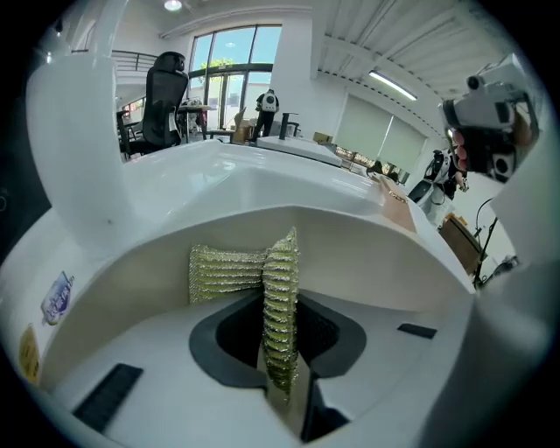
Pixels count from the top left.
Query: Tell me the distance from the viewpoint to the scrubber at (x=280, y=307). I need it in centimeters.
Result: Roughly 7.9 cm.
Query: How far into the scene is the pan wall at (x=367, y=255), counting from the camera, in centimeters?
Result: About 10.5 cm from the camera.
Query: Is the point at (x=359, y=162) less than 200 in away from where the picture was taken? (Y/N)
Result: Y
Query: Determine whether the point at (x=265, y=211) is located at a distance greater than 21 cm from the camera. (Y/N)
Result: N
